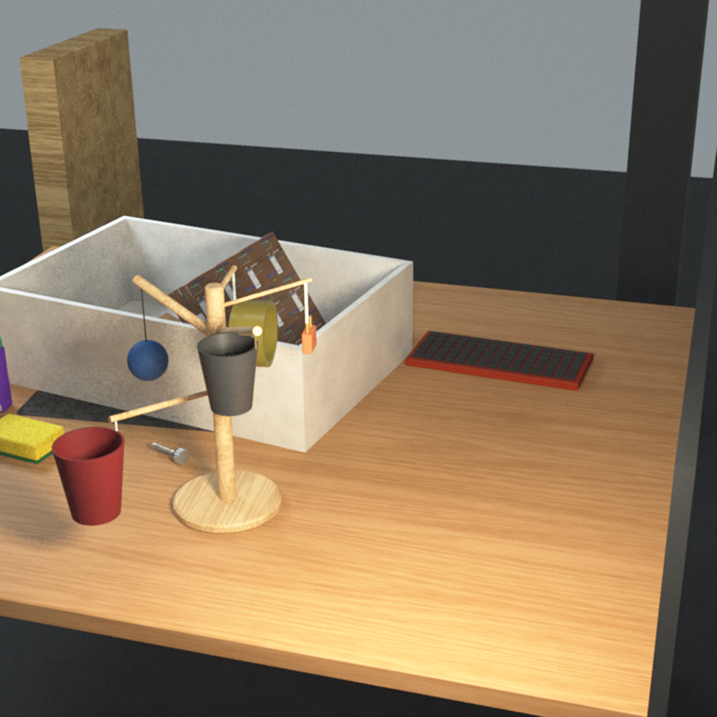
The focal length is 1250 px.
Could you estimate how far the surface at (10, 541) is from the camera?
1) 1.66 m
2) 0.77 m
1
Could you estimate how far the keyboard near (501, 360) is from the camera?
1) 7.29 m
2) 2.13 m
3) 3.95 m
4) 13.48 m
2
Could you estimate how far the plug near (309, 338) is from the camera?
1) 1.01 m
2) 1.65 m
2
